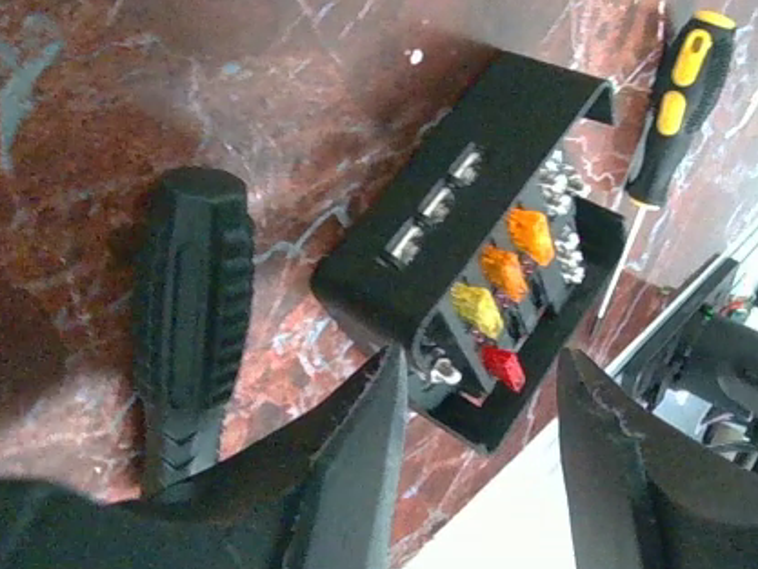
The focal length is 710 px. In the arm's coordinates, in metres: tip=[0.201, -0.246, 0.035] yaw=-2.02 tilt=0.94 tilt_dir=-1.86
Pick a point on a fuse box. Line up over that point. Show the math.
Fuse box: at (520, 279)
Where the gripper would land: (390, 316)
Gap right in the image ≈ 0.037 m
Gap up in the image ≈ -0.011 m, ignoring height (the point only appears above the landing spot because of the viewpoint)
Image right, in the arm's axes = (cos(yaw), sin(yaw)) = (cos(-2.02), sin(-2.02)) = (-0.434, -0.901)
Image up, in the arm's axes = (-sin(yaw), cos(yaw)) = (0.901, -0.434)
Move = gap right * image right + gap up * image up = 0.037 * (-0.434, -0.901) + (-0.011) * (0.901, -0.434) = (-0.026, -0.029) m
Goal = tip + move = (0.201, -0.246) + (-0.026, -0.029) = (0.175, -0.275) m
Length of the move = sqrt((-0.026)^2 + (-0.029)^2) = 0.039 m
Lined up to begin with (within 0.02 m)? 0.039 >= 0.02, so no
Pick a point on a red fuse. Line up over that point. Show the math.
Red fuse: at (500, 360)
Where the gripper would land: (390, 316)
Gap right in the image ≈ 0.032 m
Gap up in the image ≈ -0.041 m
Image right, in the arm's axes = (cos(yaw), sin(yaw)) = (cos(-2.02), sin(-2.02)) = (-0.434, -0.901)
Image up, in the arm's axes = (-sin(yaw), cos(yaw)) = (0.901, -0.434)
Move = gap right * image right + gap up * image up = 0.032 * (-0.434, -0.901) + (-0.041) * (0.901, -0.434) = (-0.051, -0.011) m
Goal = tip + move = (0.201, -0.246) + (-0.051, -0.011) = (0.150, -0.257) m
Length of the move = sqrt((-0.051)^2 + (-0.011)^2) = 0.052 m
Lined up to begin with (within 0.02 m)? 0.052 >= 0.02, so no
